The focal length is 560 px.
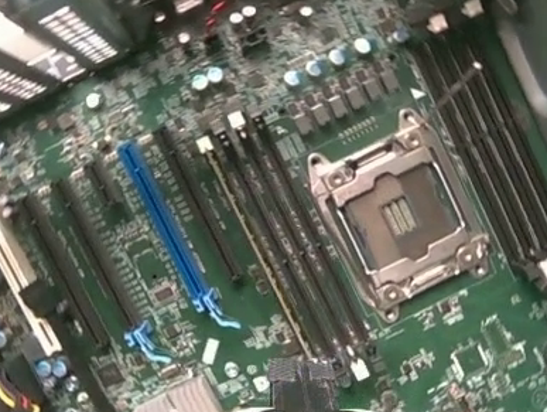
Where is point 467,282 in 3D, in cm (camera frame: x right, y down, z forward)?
(11.0, 4.3, 31.7)

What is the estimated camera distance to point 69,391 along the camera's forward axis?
30.8cm

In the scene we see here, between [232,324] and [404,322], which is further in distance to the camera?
[404,322]

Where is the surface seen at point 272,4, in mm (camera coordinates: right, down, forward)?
(-1, -109, 302)

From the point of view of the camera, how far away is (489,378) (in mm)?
321

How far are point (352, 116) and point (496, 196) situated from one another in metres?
0.093

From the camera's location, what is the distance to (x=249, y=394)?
31.5cm

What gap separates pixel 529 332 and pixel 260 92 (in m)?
0.205

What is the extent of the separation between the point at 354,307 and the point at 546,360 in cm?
11.8

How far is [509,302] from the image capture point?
319 mm

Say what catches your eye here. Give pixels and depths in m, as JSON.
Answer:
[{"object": "green motherboard", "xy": [240, 211], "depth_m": 0.307}, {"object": "empty CPU socket", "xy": [397, 211], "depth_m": 0.311}]

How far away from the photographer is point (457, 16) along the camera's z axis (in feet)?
0.949

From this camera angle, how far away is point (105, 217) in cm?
30.6

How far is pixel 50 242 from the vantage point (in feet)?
0.973

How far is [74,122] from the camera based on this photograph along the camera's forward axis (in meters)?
0.300

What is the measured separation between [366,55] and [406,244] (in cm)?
10.6
